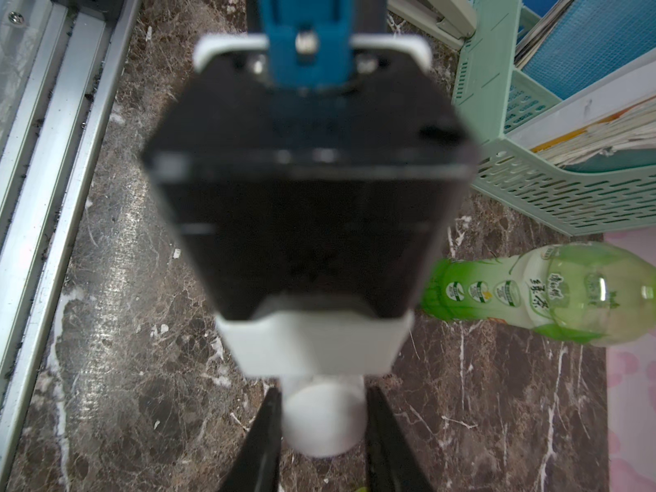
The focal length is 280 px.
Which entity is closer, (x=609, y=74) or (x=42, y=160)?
(x=42, y=160)

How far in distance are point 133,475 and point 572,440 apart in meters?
0.545

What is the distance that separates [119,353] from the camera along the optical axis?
23.6 centimetres

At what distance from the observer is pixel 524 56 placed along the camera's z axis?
1.046ft

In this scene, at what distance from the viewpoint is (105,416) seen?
22.8 cm

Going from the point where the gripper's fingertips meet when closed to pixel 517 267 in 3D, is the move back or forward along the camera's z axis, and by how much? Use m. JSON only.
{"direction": "forward", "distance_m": 0.128}

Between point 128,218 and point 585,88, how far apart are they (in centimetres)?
48.3

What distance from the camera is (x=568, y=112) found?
30.6 centimetres

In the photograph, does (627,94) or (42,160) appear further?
(627,94)

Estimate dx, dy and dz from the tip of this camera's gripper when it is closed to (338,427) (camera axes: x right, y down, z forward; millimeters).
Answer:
(4, 1, -11)

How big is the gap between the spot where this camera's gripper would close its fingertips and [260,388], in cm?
20.4

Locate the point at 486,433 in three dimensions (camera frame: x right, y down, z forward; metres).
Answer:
(0.199, 0.220, 0.350)

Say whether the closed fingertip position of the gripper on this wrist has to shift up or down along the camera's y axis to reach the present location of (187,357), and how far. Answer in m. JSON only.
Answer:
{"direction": "down", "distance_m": 0.046}

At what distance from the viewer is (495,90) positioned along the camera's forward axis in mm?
310

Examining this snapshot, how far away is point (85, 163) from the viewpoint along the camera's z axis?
243 millimetres

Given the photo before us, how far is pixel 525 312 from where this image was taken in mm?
212

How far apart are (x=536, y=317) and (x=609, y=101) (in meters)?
0.223

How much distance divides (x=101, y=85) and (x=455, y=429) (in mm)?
512

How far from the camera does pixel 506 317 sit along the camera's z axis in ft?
0.771

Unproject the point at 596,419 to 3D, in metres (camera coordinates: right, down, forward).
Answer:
(0.402, 0.243, 0.419)

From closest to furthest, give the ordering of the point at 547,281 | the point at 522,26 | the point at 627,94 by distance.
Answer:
the point at 547,281, the point at 627,94, the point at 522,26

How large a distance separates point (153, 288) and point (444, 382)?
0.338 metres

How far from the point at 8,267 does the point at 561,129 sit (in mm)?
539

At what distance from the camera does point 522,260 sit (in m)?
0.220

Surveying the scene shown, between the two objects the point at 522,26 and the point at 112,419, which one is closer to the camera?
the point at 112,419

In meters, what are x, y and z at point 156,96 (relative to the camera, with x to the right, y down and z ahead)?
(-0.169, -0.138, 0.268)

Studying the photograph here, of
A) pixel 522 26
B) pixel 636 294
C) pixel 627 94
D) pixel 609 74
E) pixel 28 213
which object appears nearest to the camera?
pixel 636 294
